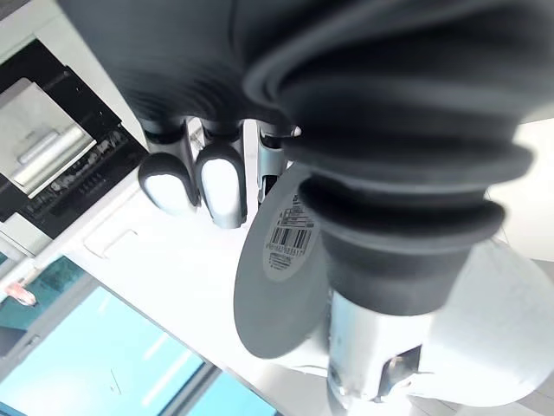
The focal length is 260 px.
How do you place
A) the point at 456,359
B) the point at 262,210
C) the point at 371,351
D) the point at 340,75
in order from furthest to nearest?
the point at 262,210 → the point at 456,359 → the point at 371,351 → the point at 340,75

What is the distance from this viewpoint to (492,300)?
0.315ft

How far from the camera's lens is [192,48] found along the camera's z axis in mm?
62

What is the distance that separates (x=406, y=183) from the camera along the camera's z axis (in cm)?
5.0

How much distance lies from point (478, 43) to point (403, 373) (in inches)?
3.36

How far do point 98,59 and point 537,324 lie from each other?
0.174 meters

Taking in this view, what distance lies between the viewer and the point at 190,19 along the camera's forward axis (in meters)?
0.055

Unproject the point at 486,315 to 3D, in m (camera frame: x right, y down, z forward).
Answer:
(0.073, 0.036, 0.095)

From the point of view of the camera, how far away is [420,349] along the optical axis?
7.8cm

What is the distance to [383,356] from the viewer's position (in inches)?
2.93

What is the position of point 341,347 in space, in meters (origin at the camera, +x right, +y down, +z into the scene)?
(0.017, 0.040, 0.079)

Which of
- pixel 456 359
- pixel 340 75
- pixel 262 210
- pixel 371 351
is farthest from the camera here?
pixel 262 210

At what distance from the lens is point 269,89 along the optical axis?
64mm

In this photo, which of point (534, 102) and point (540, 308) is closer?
point (534, 102)

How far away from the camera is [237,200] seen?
125mm

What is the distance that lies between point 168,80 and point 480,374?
14.7cm

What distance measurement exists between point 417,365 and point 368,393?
0.018m

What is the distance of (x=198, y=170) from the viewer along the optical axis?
4.36 inches

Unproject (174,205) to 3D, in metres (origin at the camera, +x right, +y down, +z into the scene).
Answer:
(-0.051, -0.005, 0.122)

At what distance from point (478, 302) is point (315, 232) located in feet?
0.206

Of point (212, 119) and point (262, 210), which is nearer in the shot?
point (212, 119)

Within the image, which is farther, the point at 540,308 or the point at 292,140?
the point at 540,308

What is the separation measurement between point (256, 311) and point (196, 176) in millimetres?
66
